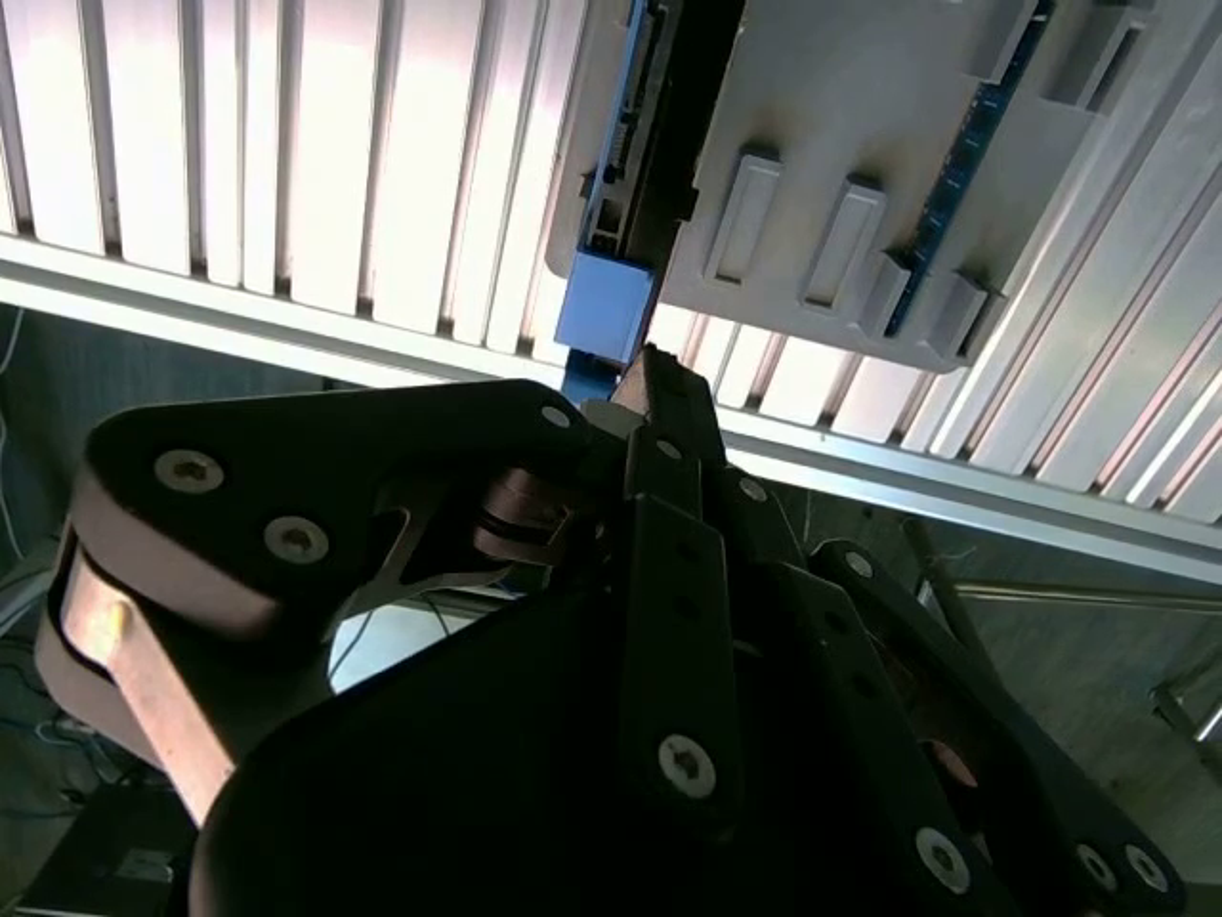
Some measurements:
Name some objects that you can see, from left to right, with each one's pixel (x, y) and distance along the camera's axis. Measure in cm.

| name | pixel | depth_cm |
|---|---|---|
| blue circuit board | [988, 107] | 29.0 |
| metal tube frame | [1001, 593] | 125.6 |

